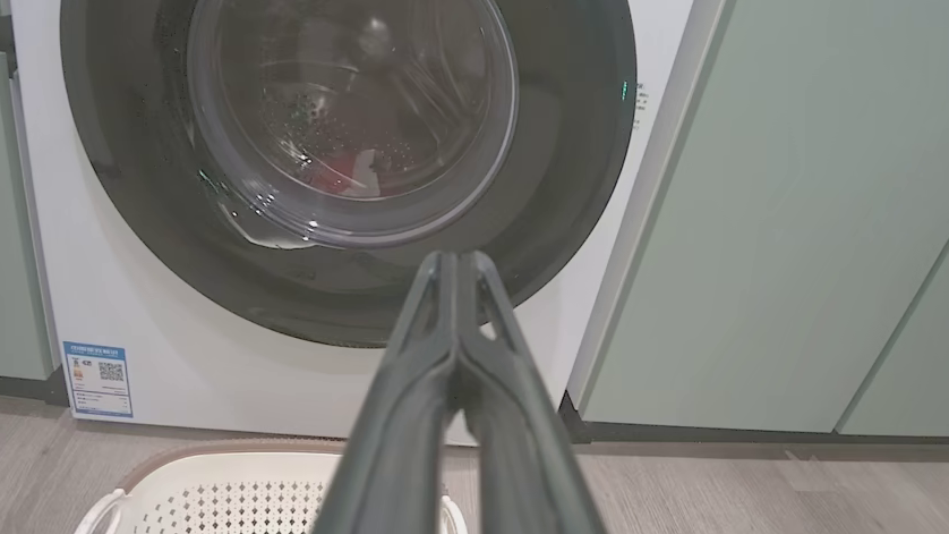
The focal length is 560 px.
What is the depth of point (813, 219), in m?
0.657
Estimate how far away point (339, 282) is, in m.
0.591
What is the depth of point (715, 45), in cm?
54.9
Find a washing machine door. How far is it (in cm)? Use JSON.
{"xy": [345, 76], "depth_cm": 55.2}
